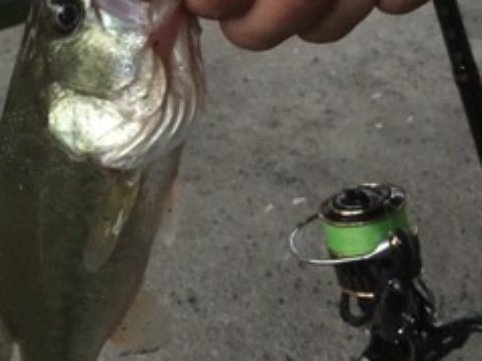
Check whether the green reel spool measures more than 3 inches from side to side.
no
